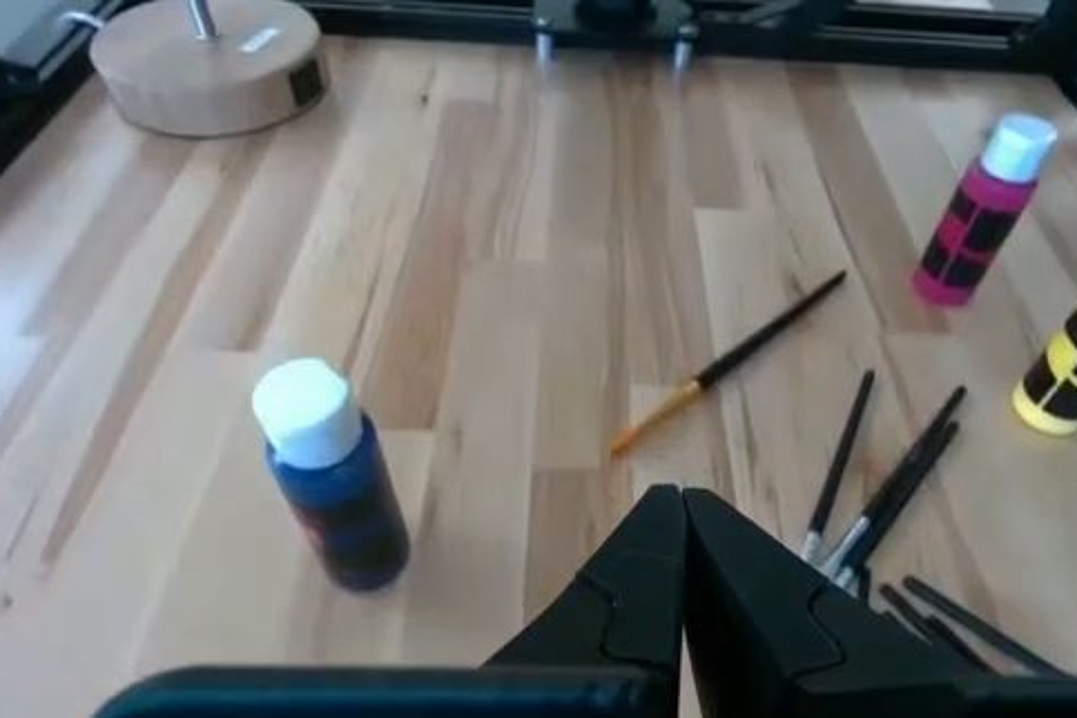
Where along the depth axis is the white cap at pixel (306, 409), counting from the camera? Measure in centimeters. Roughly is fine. 20 centimeters
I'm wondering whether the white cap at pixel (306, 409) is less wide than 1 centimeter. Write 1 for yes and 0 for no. 0
